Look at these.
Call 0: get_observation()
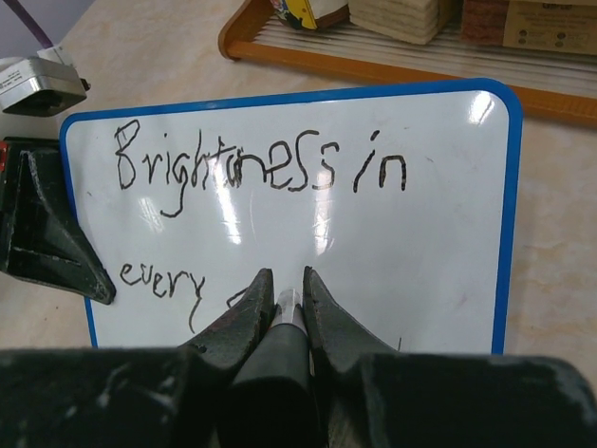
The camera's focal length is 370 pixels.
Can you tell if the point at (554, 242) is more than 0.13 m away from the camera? Yes.
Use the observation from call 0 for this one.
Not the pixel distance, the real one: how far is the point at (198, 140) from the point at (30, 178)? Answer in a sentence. It comes to 0.130 m.
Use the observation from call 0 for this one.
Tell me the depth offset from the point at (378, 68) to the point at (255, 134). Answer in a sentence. That's about -0.156 m.
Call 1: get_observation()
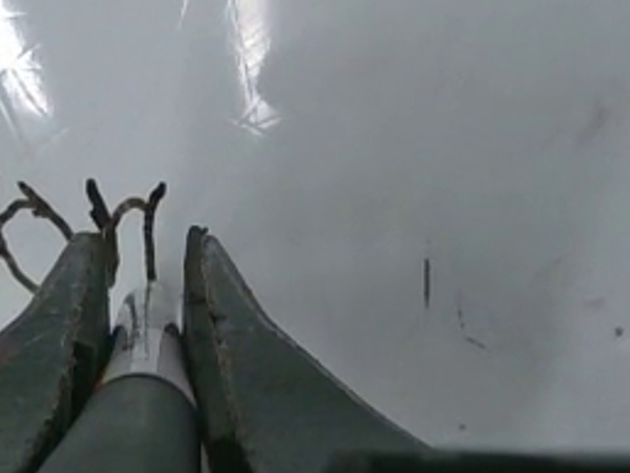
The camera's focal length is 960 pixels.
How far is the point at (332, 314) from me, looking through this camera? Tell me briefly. 0.203 m.
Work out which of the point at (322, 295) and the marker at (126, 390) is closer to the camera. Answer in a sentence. The marker at (126, 390) is the nearer one.
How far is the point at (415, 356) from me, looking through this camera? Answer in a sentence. The point at (415, 356) sits about 0.202 m away.
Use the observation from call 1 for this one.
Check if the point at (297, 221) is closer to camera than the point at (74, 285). No.
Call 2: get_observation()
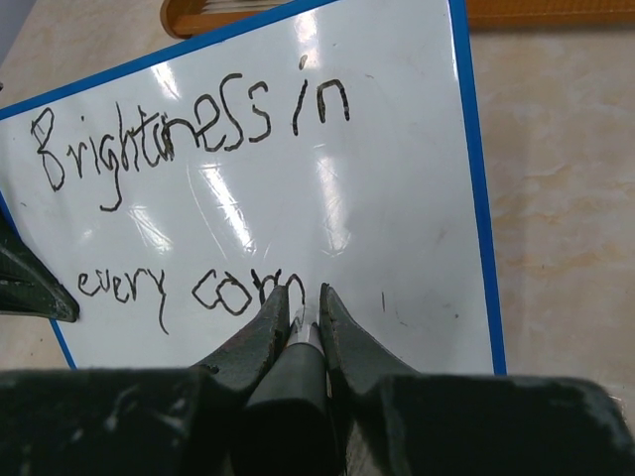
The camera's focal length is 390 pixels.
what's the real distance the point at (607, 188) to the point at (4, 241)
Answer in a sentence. That's roughly 0.388 m.
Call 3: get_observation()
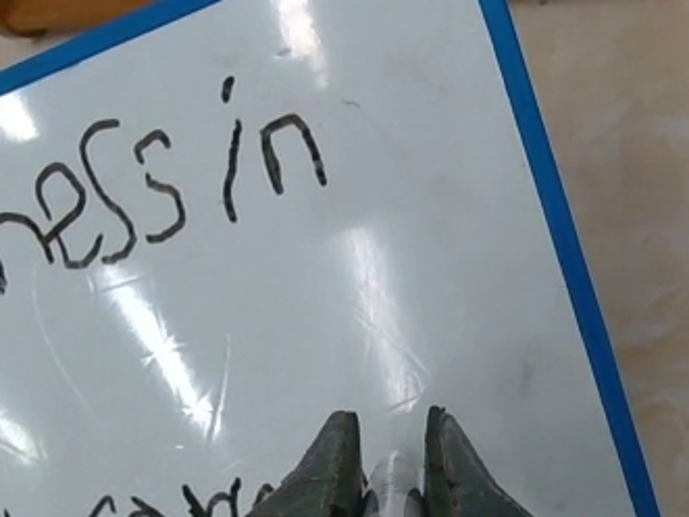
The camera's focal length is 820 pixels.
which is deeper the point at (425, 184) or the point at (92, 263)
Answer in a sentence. It's the point at (92, 263).
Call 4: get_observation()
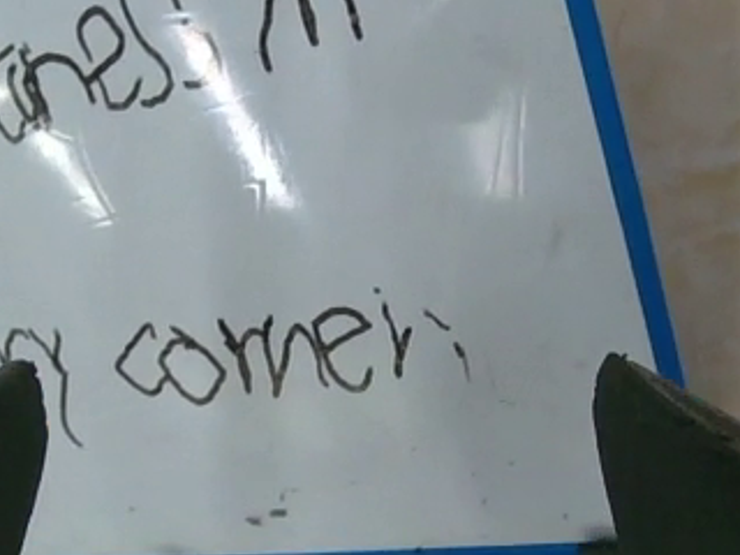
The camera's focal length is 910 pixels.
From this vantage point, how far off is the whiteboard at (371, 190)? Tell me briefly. 0.233 m, roughly.
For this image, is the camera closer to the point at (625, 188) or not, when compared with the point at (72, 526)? Yes.
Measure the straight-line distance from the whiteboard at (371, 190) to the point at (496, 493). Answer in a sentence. The distance is about 0.096 m.
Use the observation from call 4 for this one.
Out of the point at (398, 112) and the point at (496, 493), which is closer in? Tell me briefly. the point at (398, 112)
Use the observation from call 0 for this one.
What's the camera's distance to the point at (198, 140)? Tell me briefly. Roughly 0.238 m from the viewpoint.
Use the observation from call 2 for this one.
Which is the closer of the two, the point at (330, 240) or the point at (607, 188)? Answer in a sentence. Pretty sure it's the point at (330, 240).
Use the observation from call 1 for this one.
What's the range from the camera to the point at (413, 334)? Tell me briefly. Looks like 0.200 m.
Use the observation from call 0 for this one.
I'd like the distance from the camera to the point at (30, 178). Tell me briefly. 0.262 m from the camera.
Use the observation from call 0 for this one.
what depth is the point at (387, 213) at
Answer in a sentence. That's 0.205 m.
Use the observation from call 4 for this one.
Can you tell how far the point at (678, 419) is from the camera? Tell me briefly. About 0.116 m from the camera.
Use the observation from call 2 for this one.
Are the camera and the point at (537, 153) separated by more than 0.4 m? No.
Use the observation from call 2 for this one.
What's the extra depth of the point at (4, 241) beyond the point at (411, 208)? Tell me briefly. Estimated 0.078 m.
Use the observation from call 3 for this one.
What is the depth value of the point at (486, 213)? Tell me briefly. Estimated at 0.188 m.
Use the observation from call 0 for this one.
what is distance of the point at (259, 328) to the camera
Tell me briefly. Close to 0.098 m.
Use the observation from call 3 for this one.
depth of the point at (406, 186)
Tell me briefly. Looks like 0.193 m.
